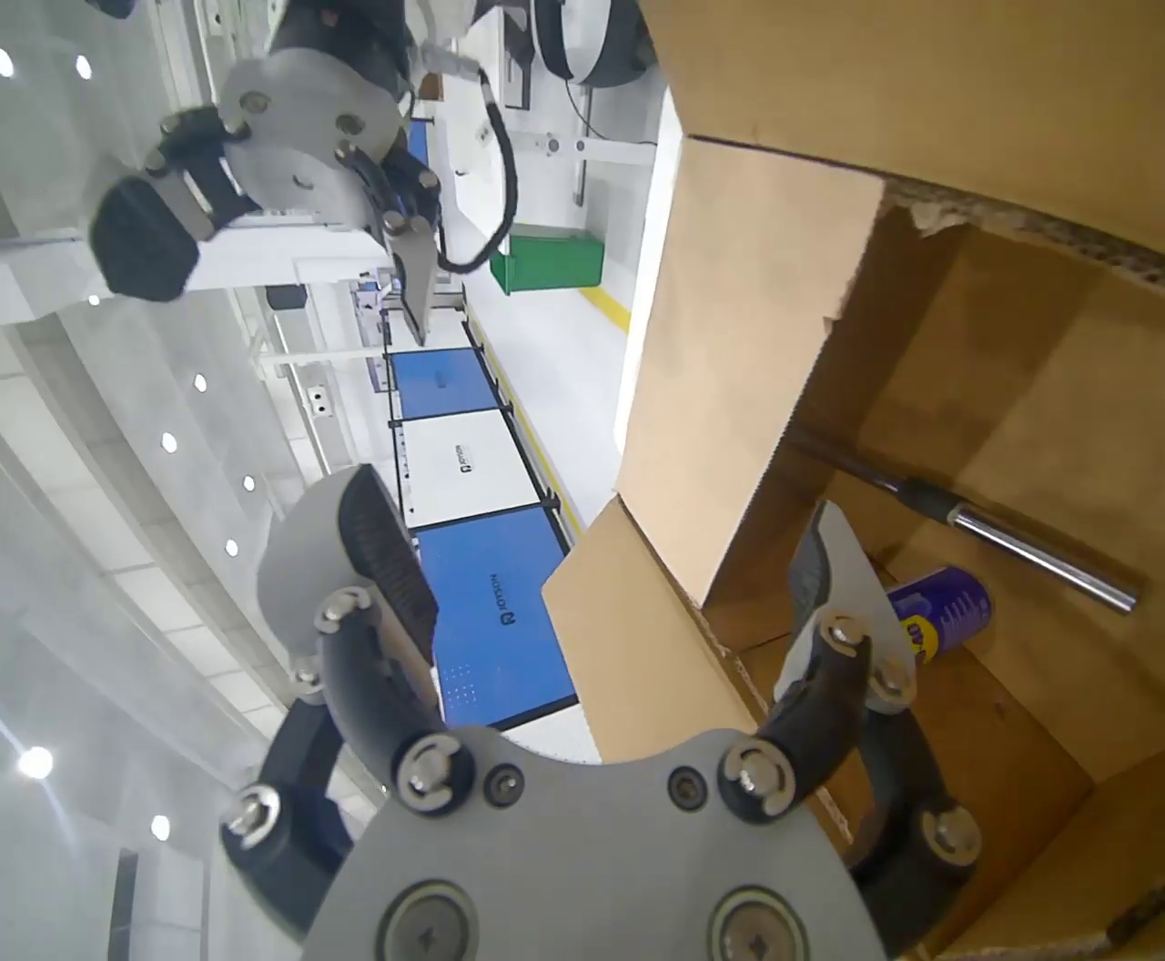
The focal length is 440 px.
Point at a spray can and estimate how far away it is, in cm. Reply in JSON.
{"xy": [937, 614], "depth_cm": 23.3}
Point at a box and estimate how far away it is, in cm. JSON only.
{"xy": [745, 364], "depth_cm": 19.4}
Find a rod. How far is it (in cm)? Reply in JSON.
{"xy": [1039, 549], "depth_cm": 20.9}
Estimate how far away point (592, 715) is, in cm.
31.8
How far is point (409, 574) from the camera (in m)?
0.104
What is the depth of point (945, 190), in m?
0.111
